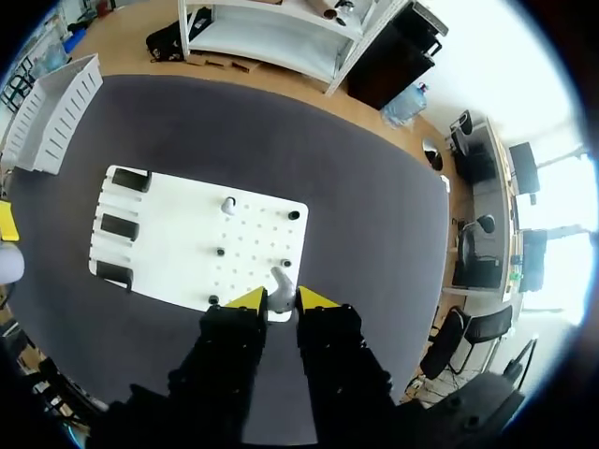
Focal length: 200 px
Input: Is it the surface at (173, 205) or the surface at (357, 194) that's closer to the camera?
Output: the surface at (173, 205)
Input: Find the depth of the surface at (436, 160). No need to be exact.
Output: ~151 centimetres
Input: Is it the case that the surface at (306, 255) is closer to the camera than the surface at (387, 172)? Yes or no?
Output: yes
